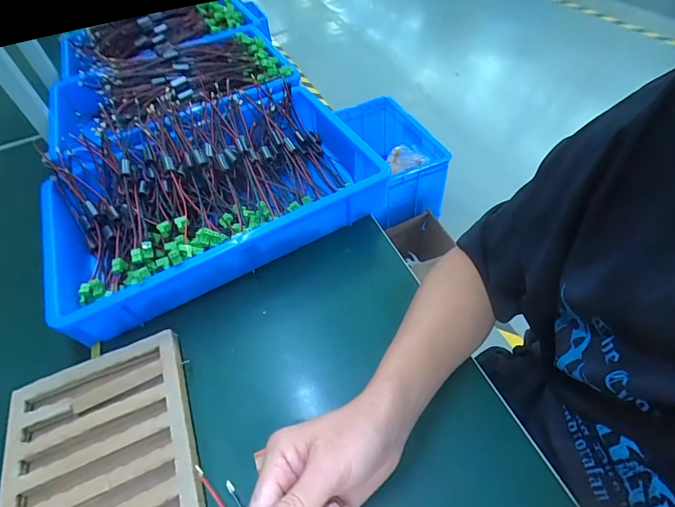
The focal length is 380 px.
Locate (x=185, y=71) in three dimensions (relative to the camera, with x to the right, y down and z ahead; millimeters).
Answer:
(-284, -340, 718)

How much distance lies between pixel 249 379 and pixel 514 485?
0.28m

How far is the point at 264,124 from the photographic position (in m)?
0.66

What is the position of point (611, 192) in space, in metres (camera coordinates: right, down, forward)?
(0.179, -0.040, 0.252)

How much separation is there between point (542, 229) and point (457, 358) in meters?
0.15

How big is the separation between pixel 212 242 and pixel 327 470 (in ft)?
1.06

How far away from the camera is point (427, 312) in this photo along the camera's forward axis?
0.36 m

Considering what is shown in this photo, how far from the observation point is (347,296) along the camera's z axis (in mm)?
489

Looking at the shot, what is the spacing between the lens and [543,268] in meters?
0.32

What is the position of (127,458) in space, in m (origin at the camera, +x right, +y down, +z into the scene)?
(-0.203, 0.198, 0.372)

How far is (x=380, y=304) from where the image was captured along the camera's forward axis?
474mm

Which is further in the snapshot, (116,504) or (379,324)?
(379,324)

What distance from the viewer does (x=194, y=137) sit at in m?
0.61

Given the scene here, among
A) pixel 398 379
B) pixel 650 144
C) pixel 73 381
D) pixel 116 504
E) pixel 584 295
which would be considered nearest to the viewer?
pixel 650 144

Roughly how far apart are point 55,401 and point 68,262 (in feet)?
0.59

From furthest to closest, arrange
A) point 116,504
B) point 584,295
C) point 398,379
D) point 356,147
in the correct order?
point 356,147 → point 116,504 → point 398,379 → point 584,295

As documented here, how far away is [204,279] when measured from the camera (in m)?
0.48

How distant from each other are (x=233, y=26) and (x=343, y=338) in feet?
2.86

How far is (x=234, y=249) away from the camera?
45.9 centimetres

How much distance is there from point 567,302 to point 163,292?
1.373 feet

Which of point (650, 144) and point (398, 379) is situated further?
point (398, 379)

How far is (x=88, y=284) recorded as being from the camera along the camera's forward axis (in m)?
0.47

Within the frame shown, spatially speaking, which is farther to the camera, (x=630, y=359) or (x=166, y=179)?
(x=166, y=179)
